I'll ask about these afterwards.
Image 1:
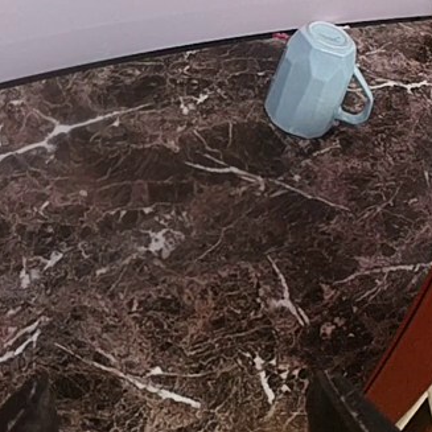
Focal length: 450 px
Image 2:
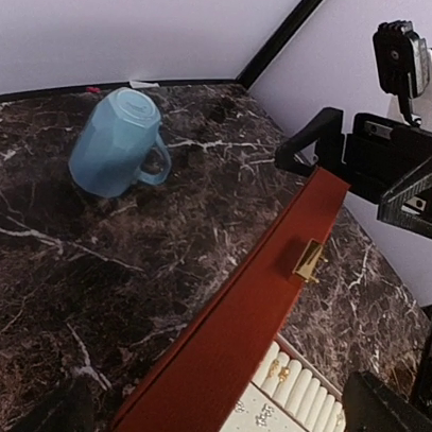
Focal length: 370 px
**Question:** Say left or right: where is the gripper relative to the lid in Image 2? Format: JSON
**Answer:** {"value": "right"}

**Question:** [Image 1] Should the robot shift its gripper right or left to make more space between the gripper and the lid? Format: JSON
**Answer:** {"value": "left"}

